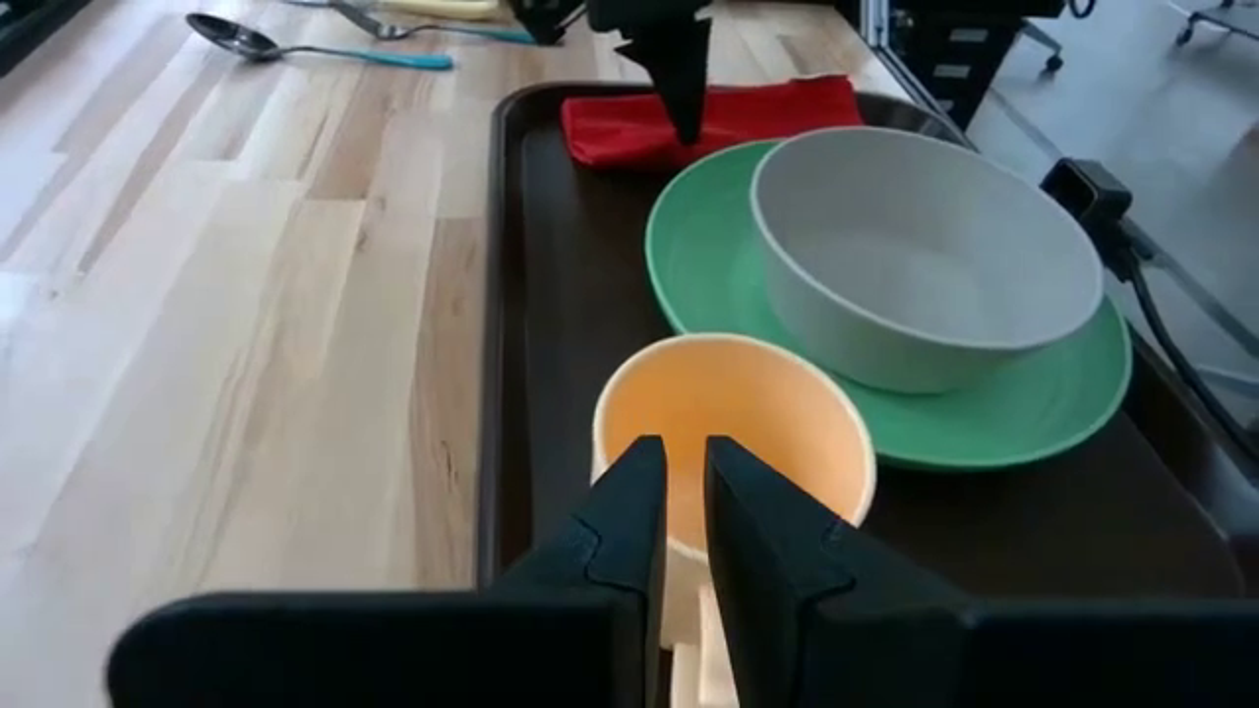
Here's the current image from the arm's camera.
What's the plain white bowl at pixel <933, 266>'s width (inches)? 6.4 in
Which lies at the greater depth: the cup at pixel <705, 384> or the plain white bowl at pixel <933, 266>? the plain white bowl
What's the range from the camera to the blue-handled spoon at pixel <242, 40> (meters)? The depth is 0.506 m.
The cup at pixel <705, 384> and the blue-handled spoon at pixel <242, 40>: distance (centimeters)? 51.0 cm or so.
